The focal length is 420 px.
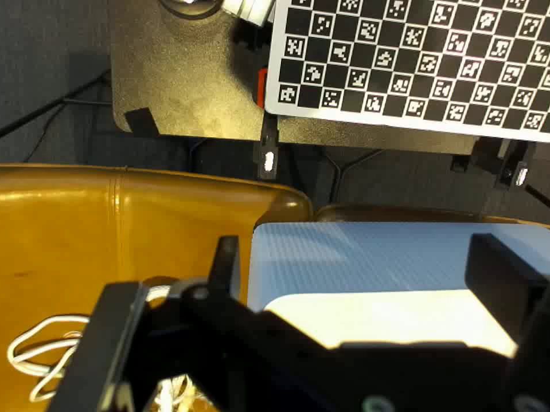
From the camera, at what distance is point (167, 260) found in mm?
503

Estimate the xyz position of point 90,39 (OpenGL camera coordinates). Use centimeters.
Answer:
(-47.7, 43.3, -109.8)

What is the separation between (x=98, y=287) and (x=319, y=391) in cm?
49.2

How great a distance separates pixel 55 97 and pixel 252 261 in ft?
3.25

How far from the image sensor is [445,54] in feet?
1.32

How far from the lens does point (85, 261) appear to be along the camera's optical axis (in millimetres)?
498

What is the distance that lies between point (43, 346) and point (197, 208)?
0.869 ft

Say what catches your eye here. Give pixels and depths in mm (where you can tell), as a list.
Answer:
- white plastic bin (361, 275): 353 mm
- checkered marker board (429, 63)

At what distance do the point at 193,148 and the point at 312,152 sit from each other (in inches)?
13.34

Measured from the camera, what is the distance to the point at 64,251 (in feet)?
1.61

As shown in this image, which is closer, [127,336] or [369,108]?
[127,336]

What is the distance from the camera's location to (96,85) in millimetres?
1127

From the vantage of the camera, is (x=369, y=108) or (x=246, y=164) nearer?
(x=369, y=108)

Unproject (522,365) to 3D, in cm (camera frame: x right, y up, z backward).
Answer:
(4.7, -3.1, -8.0)

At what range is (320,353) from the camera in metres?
0.08

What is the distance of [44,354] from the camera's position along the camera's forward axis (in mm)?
536

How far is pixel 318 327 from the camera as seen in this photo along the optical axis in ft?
1.10

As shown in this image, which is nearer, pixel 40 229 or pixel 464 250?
pixel 464 250
